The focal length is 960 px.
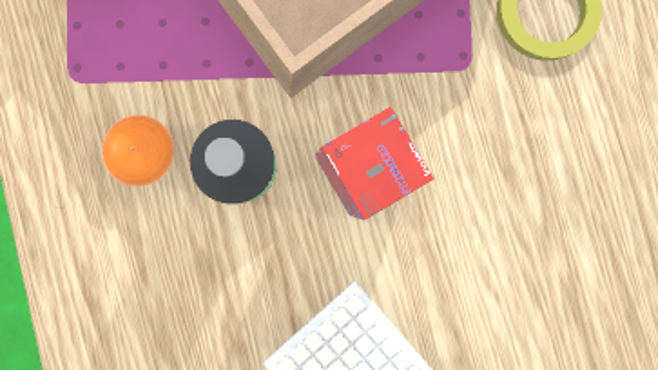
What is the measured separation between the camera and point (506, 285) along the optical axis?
3.481ft

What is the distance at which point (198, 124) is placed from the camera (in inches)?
41.22

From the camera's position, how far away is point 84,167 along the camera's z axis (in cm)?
104.1

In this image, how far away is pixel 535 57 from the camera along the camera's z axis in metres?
1.052

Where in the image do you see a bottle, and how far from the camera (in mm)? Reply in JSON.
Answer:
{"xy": [231, 160], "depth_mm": 748}

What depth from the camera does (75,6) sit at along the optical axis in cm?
104.1
